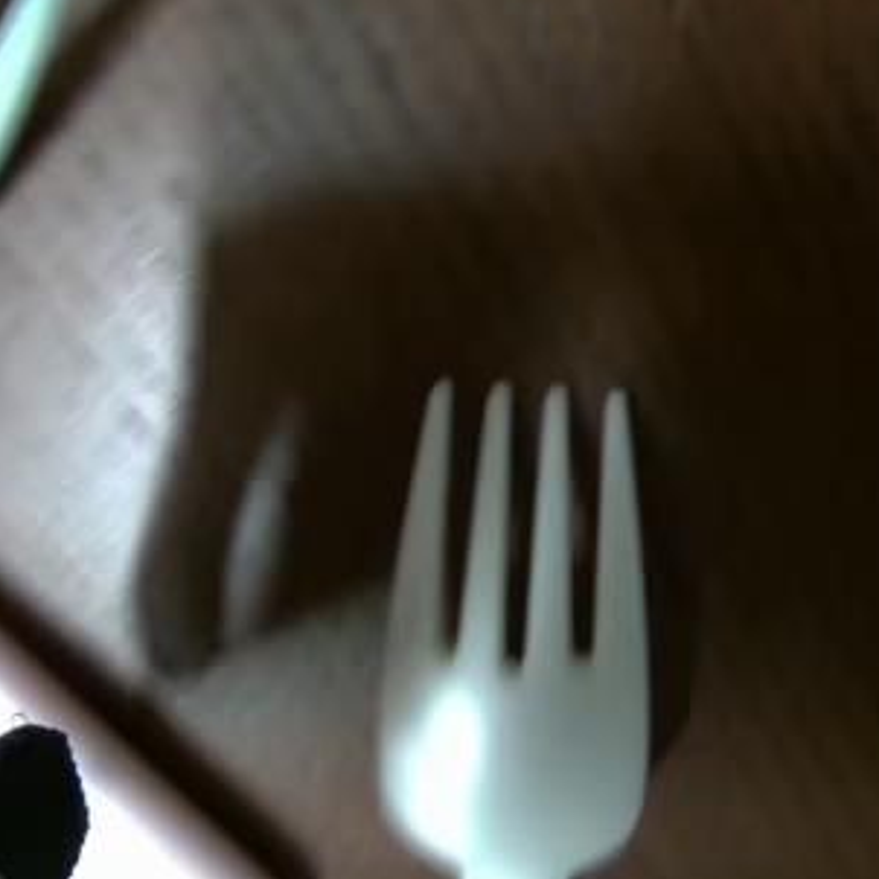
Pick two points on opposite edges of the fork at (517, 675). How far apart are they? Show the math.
True size ≈ 2.6 cm
Edge pixels: (385, 675), (647, 675)
Apparent size = 647 - 385 = 262 px
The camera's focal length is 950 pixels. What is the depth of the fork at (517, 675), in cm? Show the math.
Depth = focal length · true size / apparent size = 950 · 2.6 / 262 = 9.4 cm
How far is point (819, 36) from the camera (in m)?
0.071
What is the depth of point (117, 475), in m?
0.093
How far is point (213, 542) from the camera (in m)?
0.095
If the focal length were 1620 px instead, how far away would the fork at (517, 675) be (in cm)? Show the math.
Depth = focal length · true size / apparent size = 1620 · 2.6 / 262 = 16.1 cm
